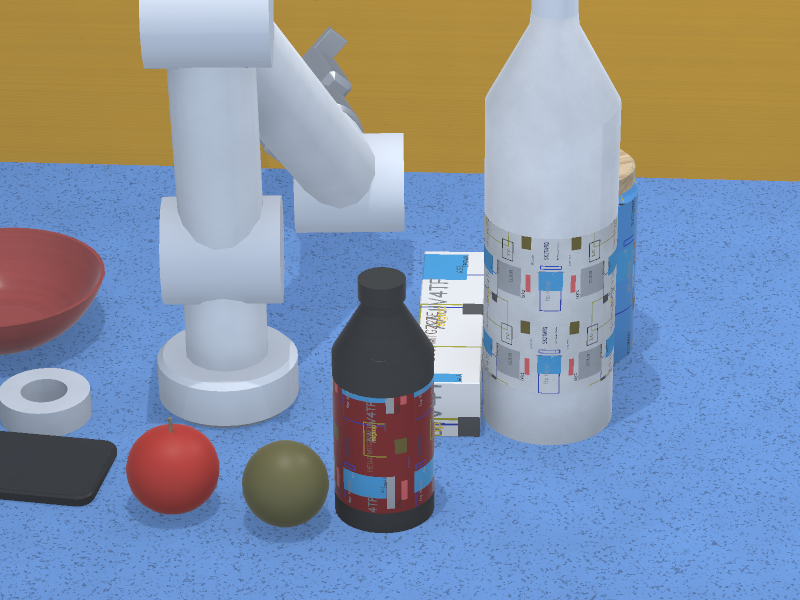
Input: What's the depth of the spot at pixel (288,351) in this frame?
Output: 1.91 m
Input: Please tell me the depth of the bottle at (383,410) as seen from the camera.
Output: 1.73 m
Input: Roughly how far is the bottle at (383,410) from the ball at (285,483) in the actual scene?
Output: 0.08 m
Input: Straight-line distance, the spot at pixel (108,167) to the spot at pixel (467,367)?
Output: 0.50 m
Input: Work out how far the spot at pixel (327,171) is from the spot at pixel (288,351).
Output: 0.13 m
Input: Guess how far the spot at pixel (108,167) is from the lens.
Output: 2.25 m
